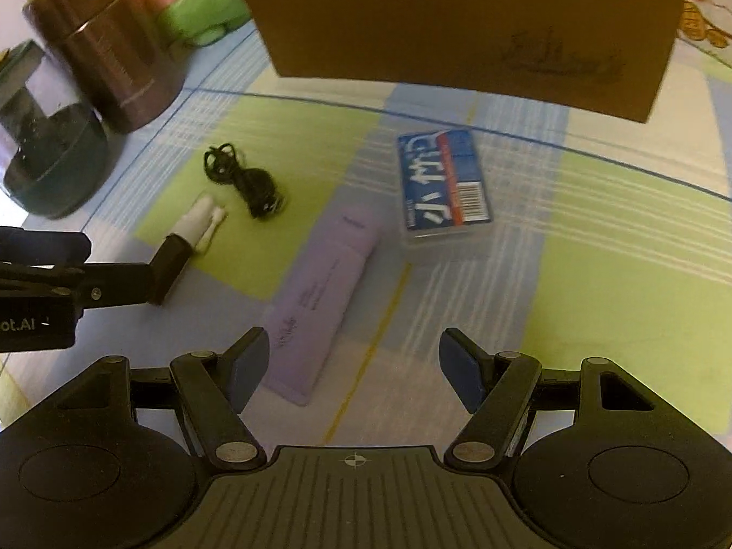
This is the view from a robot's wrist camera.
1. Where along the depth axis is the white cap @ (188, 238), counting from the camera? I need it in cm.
26.5cm
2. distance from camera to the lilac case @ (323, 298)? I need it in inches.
8.4in
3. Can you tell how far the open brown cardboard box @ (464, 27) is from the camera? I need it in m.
0.253m
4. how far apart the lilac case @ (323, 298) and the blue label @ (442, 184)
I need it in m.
0.092m
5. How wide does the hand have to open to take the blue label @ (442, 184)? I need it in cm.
5.0cm
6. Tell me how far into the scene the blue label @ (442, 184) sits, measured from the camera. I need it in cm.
22.5cm
